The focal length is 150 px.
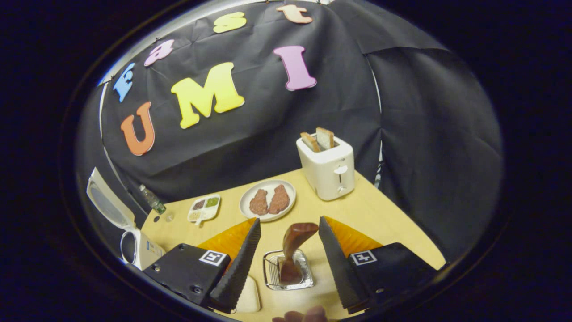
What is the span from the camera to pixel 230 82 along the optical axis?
1.763 feet

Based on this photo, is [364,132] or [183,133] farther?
[364,132]

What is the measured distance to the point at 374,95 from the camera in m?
0.661

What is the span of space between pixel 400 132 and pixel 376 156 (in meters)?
0.276

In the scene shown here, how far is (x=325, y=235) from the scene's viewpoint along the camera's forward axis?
11.8 cm

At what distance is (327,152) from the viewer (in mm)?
355

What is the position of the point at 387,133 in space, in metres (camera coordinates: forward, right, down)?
(0.726, 0.627, -0.220)

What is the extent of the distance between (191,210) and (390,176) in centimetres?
117.1

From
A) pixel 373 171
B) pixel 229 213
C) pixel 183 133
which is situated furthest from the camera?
pixel 373 171

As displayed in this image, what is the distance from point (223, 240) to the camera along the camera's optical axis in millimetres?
91

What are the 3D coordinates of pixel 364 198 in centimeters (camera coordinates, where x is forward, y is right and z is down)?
(36.4, 22.3, 11.3)

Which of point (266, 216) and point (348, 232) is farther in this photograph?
point (266, 216)

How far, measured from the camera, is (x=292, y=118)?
0.659m

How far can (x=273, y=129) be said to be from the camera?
662 millimetres

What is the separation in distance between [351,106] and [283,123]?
1.301 ft

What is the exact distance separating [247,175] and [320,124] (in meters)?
0.474

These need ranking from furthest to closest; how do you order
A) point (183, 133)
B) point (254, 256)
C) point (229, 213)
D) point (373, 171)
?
point (373, 171) > point (183, 133) > point (229, 213) > point (254, 256)

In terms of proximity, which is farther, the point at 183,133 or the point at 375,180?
the point at 375,180

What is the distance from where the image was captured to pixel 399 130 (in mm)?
620

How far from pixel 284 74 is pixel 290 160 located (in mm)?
493

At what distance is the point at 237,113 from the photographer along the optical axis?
0.599 metres

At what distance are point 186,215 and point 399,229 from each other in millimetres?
737

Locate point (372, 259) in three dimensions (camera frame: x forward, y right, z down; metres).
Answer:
(0.055, 0.050, 0.064)
